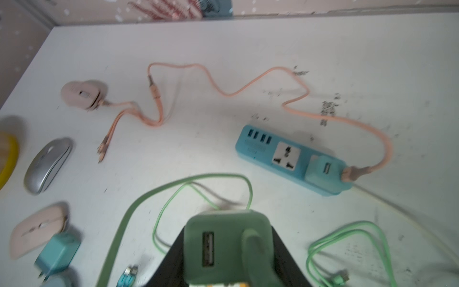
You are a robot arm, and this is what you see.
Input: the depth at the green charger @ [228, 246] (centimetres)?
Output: Roughly 6.9cm.
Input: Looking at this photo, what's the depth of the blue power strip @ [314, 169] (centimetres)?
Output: Roughly 18.8cm.
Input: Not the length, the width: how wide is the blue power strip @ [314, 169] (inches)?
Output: Roughly 2.0in.
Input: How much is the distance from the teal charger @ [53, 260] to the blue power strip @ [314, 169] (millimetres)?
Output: Roughly 417mm.
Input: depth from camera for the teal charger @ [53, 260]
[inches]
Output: Roughly 10.2in.
